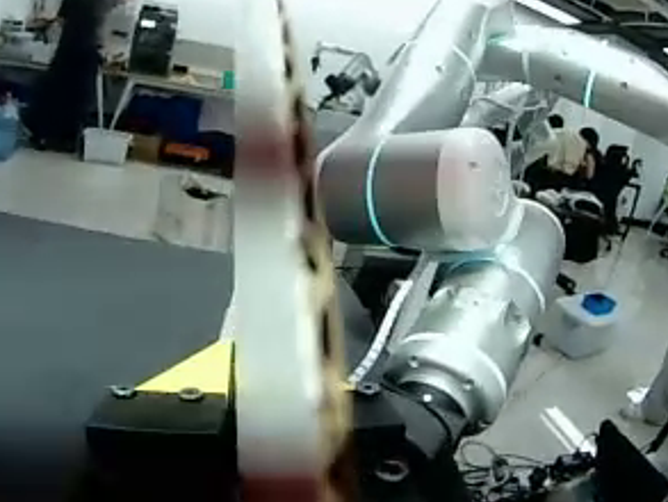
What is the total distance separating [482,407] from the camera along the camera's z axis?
12.86 inches

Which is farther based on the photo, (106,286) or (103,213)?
(103,213)

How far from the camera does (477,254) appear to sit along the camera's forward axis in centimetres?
38.7

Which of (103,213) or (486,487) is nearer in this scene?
(486,487)

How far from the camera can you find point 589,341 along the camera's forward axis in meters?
2.324

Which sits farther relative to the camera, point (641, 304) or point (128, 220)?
point (641, 304)

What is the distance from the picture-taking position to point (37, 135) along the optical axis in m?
3.425

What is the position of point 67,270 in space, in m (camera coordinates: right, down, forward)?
(-0.326, 0.034, 0.532)

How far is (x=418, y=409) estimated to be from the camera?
27.4 cm

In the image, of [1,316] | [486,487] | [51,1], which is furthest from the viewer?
[51,1]

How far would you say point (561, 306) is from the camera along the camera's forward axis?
7.878ft

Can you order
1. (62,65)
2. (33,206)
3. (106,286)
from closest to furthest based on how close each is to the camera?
1. (106,286)
2. (33,206)
3. (62,65)

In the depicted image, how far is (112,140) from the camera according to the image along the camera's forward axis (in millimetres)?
3602

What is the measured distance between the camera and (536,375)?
212.4cm

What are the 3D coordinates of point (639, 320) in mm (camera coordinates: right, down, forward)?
(2348, 624, 3131)

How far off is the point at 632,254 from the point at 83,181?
5990mm

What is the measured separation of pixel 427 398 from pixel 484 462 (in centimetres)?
144.0

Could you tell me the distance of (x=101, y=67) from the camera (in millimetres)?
3730

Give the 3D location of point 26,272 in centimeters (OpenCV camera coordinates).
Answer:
(-36.3, 3.9, 49.3)

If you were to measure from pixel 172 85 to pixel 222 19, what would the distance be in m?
0.968

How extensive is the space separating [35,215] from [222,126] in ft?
7.751

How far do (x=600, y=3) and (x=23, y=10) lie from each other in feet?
20.911

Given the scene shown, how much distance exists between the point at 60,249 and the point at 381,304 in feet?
5.319
